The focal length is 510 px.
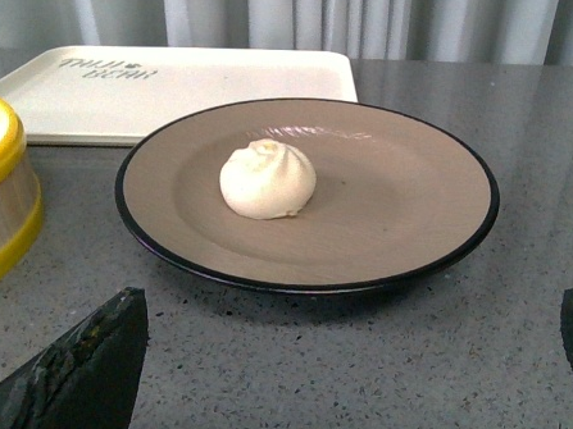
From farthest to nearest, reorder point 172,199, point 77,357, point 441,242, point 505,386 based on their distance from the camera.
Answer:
1. point 172,199
2. point 441,242
3. point 505,386
4. point 77,357

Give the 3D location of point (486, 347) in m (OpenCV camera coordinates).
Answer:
(0.100, 0.066, 0.254)

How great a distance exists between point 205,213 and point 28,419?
9.54 inches

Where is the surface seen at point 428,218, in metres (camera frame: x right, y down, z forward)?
(0.082, 0.002, 0.294)

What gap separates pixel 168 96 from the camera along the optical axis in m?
0.556

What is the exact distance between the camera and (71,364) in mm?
77

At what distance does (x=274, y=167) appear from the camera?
0.965ft

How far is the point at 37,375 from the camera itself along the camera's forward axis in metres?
0.074

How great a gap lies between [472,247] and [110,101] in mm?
431

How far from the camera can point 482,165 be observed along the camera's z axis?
1.029 ft

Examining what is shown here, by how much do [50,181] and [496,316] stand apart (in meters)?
0.329

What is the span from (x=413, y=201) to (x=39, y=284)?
8.91 inches

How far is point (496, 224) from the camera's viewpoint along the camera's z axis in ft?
1.138

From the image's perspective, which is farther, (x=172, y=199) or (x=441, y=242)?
(x=172, y=199)

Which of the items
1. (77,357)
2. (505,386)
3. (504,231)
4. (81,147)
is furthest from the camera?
(81,147)

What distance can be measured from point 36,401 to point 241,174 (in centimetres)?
23.4

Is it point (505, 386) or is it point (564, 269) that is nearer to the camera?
point (505, 386)

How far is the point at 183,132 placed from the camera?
1.141ft

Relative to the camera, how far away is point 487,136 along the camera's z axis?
474 millimetres

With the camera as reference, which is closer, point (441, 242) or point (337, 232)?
point (441, 242)

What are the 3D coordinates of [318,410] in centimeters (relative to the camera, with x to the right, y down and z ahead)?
(1.4, 8.5, 22.5)

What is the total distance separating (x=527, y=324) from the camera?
0.875ft
